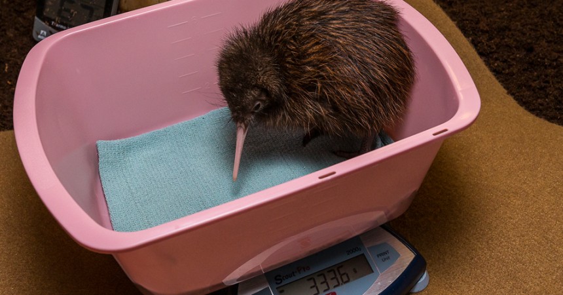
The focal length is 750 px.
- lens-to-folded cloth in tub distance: 0.58 m
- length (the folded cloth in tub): 0.22 m
